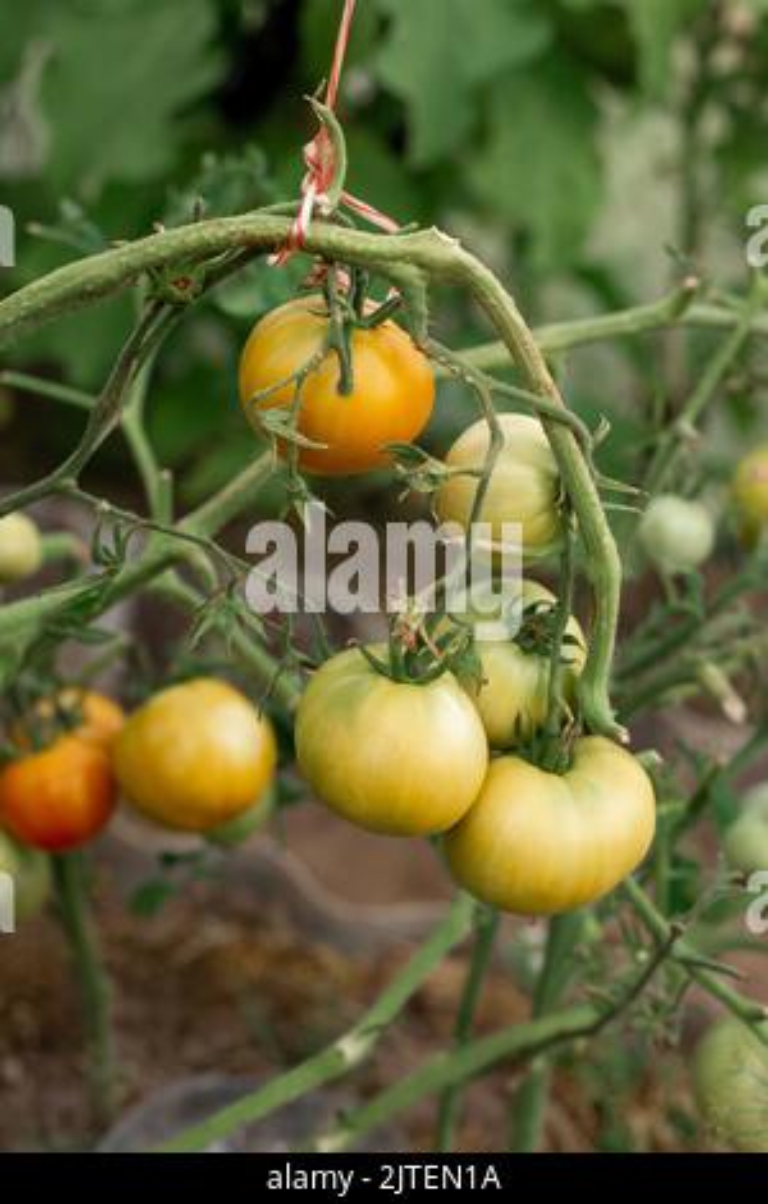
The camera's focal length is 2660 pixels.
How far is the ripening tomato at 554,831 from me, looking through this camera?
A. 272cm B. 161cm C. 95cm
C. 95cm
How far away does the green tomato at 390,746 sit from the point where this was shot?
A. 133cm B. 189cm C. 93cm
C. 93cm
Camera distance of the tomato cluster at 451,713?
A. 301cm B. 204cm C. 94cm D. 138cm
C. 94cm
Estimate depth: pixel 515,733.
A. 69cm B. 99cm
B. 99cm
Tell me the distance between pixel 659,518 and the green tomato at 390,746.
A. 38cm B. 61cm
A. 38cm
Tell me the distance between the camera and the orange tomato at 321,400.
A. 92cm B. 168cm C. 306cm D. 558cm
A. 92cm
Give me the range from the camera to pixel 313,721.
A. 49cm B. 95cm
B. 95cm
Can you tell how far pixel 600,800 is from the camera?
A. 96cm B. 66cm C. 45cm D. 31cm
A. 96cm
